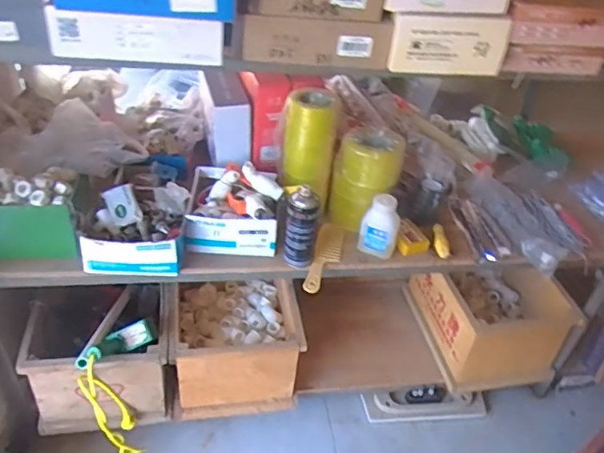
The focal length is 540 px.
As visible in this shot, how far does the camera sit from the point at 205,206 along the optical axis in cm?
120.8

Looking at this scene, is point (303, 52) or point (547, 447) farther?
point (547, 447)

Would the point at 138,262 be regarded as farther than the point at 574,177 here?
No

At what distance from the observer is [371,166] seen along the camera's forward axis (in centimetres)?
125.7

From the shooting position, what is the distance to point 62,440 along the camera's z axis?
4.492 ft

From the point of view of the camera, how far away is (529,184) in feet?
5.35

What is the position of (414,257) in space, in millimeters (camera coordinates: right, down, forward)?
(262, 72, 1264)

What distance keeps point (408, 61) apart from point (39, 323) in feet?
3.37

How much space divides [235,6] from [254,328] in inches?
35.76

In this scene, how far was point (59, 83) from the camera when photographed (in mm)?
1434

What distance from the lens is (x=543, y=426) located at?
1.62 meters

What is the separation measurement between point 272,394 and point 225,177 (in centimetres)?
58.4

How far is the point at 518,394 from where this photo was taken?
67.36 inches

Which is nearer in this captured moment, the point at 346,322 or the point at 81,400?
the point at 81,400

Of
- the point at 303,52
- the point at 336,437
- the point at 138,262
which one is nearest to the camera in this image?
the point at 303,52

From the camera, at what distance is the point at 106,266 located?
1.13 meters

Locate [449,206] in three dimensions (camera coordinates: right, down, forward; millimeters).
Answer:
(393, -54, 1446)

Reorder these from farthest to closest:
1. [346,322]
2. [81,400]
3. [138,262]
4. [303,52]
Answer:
[346,322]
[81,400]
[138,262]
[303,52]

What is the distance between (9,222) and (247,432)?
804mm

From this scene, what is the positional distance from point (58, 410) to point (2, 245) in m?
0.42

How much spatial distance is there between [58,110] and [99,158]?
13.6 cm

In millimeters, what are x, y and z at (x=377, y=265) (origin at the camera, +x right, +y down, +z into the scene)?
(172, 88, 1232)

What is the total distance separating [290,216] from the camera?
1127mm
